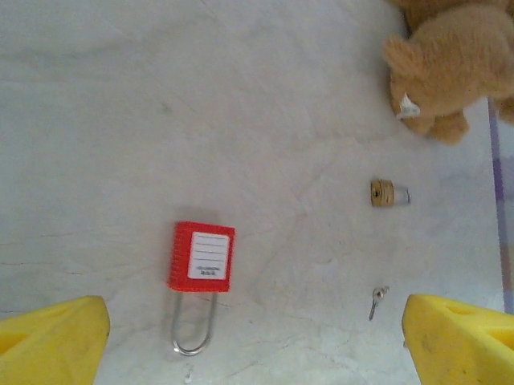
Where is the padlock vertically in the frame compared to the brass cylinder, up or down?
down
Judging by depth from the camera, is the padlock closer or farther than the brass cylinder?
closer
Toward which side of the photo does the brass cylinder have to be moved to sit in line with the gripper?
left
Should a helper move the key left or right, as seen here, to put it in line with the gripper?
left
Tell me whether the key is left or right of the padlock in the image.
right
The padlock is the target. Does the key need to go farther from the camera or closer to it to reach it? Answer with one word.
closer
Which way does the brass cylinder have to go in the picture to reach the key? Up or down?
down
